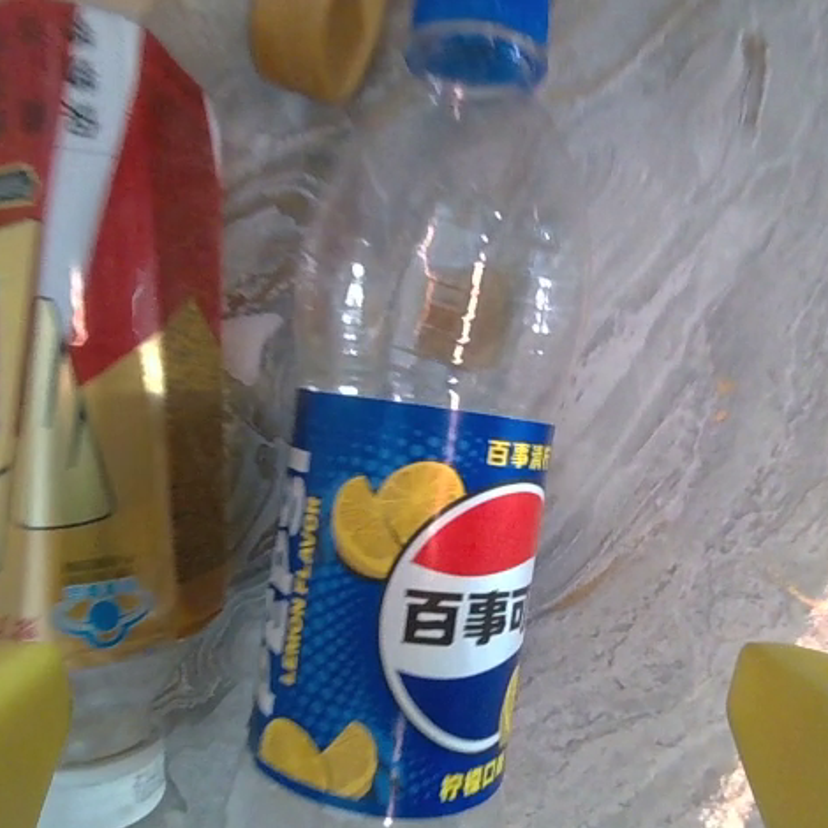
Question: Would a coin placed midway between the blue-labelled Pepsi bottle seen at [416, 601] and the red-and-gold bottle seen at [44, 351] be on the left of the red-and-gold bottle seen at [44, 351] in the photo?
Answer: no

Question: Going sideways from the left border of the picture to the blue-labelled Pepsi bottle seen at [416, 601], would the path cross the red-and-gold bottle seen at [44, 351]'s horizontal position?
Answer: yes

